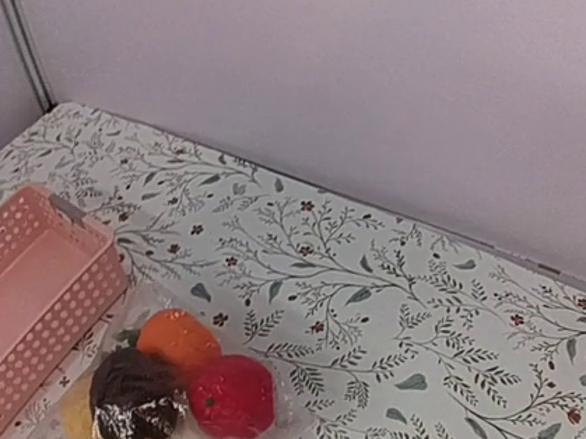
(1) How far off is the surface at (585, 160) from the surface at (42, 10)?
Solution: ~34.5 in.
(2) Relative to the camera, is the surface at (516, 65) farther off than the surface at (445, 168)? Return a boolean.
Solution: False
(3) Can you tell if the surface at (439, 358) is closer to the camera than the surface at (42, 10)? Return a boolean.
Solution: True
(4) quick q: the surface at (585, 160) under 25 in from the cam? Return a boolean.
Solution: True
